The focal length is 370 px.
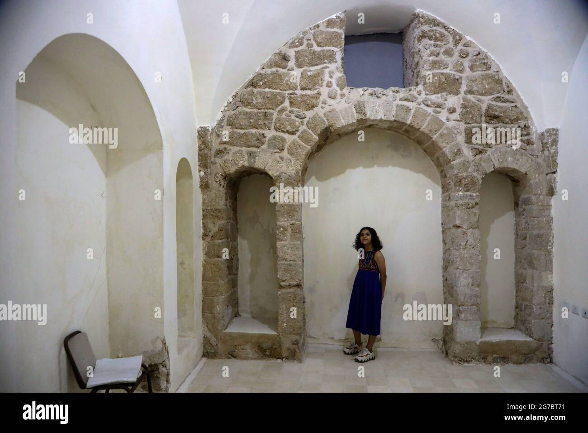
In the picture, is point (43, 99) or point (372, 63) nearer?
point (43, 99)

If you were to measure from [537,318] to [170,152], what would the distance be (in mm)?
3934

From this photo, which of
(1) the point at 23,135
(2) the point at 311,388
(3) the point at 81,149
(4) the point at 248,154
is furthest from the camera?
(4) the point at 248,154

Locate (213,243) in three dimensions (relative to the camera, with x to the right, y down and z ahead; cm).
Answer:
(-86, 29, 398)

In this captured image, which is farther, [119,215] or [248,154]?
[248,154]

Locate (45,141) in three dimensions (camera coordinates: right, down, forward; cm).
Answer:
(-150, -45, 224)

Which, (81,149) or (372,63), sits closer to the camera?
(81,149)

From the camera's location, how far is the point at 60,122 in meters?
2.39

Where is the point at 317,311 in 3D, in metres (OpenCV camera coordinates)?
(0.28, 1.13, 4.42)

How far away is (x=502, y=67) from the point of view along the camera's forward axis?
3918 millimetres

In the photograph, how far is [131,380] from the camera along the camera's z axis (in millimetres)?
2320

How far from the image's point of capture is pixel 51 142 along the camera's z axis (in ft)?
7.56

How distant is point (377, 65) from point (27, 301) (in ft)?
13.5

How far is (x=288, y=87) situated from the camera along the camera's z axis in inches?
156

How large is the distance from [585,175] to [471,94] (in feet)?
4.31

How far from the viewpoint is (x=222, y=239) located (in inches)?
157

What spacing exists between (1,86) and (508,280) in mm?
4687

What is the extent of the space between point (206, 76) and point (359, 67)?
1.82 metres

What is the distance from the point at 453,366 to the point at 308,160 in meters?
2.68

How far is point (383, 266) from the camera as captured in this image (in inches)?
153

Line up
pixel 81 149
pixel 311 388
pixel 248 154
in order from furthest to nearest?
pixel 248 154 → pixel 311 388 → pixel 81 149

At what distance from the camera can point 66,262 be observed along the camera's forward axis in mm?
2424

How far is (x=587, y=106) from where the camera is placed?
11.0 feet
